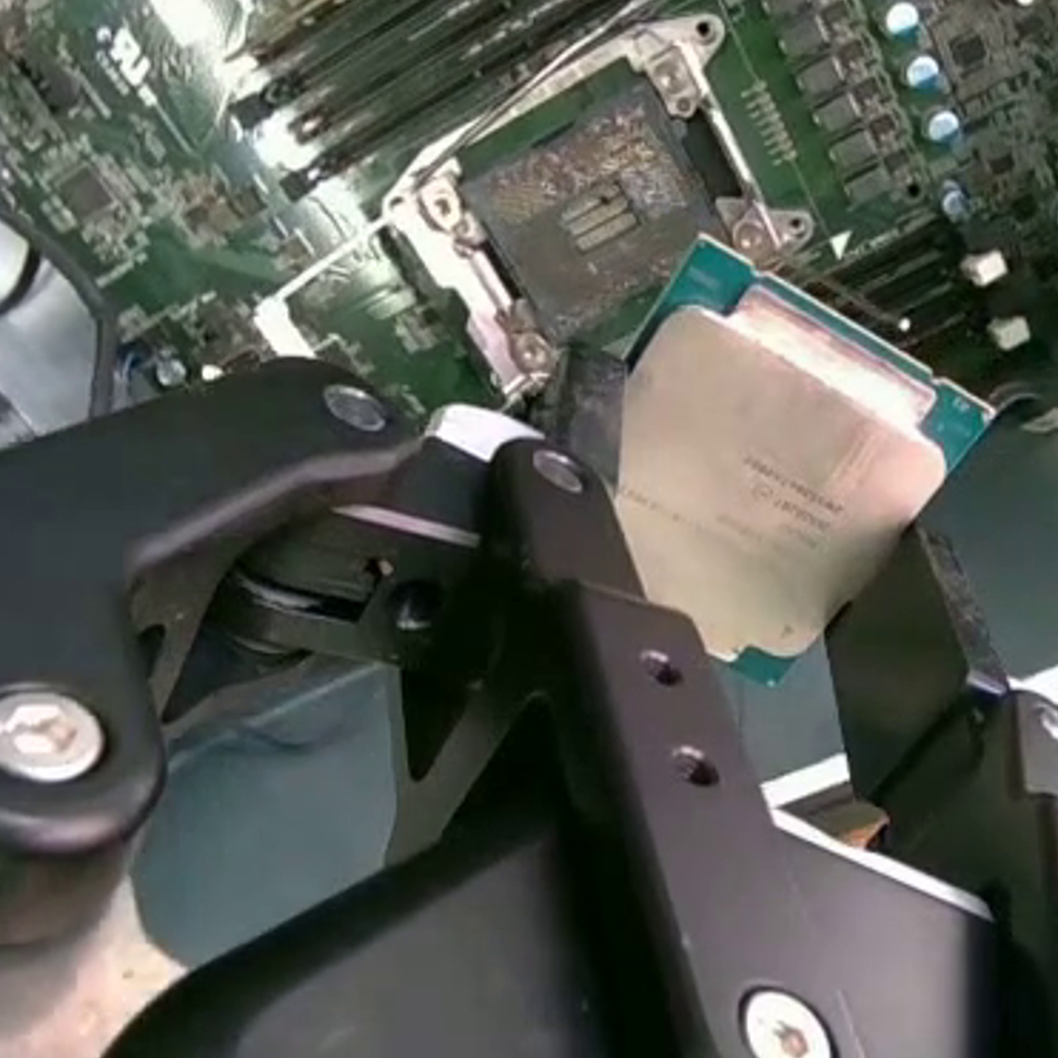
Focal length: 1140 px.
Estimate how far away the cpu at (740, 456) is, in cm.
14.7
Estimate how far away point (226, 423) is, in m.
0.094
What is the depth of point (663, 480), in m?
0.146
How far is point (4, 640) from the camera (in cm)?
6.7
